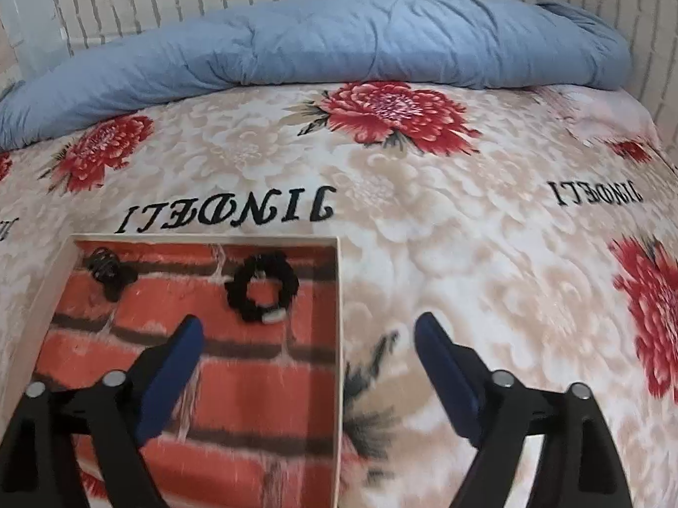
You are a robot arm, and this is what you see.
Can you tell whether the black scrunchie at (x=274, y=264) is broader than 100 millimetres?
No.
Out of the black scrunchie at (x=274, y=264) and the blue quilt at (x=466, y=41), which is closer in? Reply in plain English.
That's the black scrunchie.
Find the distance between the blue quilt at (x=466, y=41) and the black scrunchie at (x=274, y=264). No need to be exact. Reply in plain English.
That's roughly 590 millimetres.
